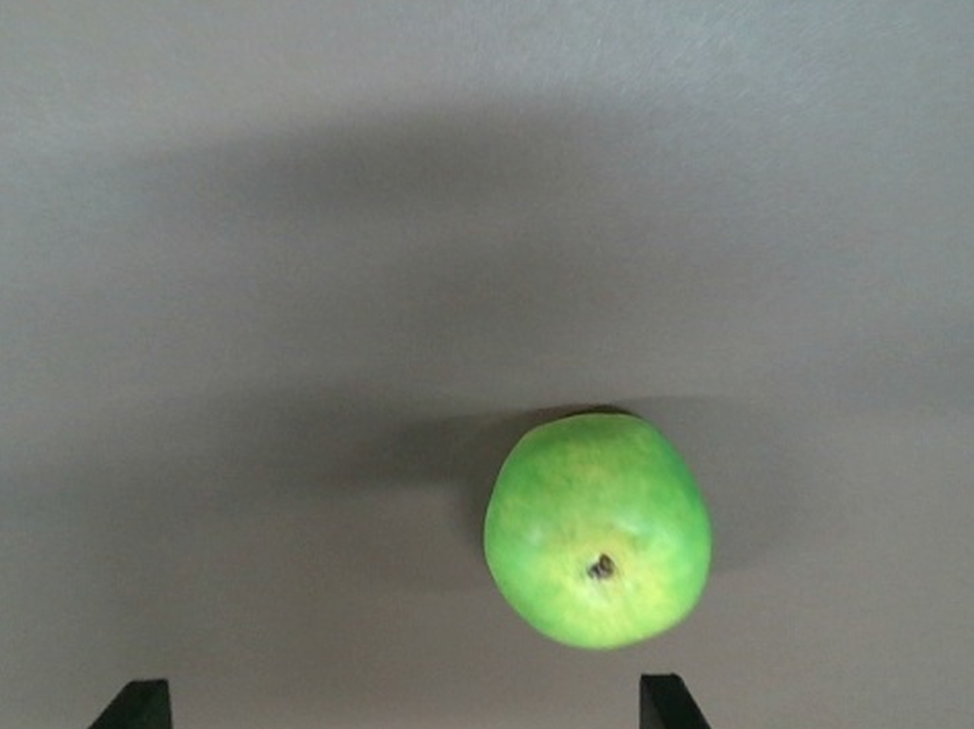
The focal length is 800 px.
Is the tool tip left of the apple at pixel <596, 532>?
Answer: Yes
